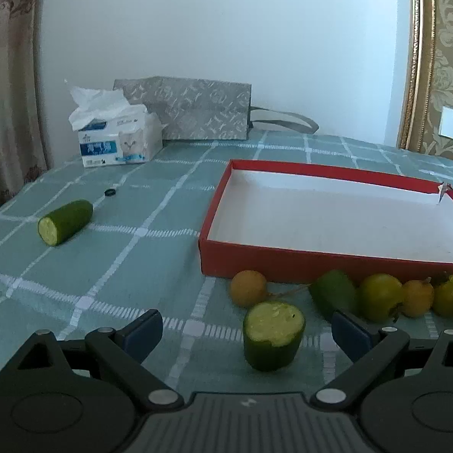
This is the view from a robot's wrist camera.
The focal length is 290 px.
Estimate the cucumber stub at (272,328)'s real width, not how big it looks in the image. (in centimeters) I'd say 3 cm.
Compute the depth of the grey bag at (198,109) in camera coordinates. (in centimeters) Somewhere near 52 cm.
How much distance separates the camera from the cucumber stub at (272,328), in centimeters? Depth: 14 cm.
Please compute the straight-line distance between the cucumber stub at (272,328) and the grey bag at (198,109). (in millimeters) My estimate is 501 mm.
